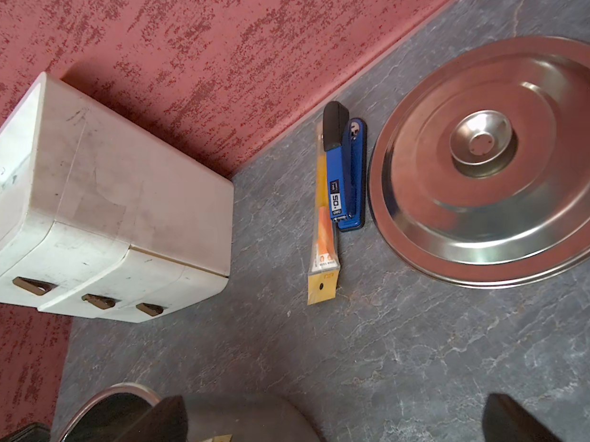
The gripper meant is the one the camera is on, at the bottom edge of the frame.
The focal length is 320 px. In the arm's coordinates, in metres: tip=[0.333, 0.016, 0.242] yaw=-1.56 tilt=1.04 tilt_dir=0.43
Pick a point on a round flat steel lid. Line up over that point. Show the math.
Round flat steel lid: at (515, 161)
Spot straight below the gripper: (487, 404)
Gap right in the picture ≈ 0.063 m
Gap up in the picture ≈ 0.192 m
Picture right, in the arm's axes = (cos(yaw), sin(yaw)) = (cos(-1.56), sin(-1.56)) = (0.011, -1.000)
Picture up, in the arm's axes = (-sin(yaw), cos(yaw)) = (1.000, 0.011)
Move = gap right × picture right + gap up × picture up = 0.063 × (0.011, -1.000) + 0.192 × (1.000, 0.011) = (0.193, -0.061) m
Target = tip + move = (0.333, 0.016) + (0.193, -0.061) = (0.526, -0.045) m
Distance to move = √(0.193² + (-0.061)²) = 0.202 m
Lined up already (within 0.02 m)? 0.202 ≥ 0.02, so no
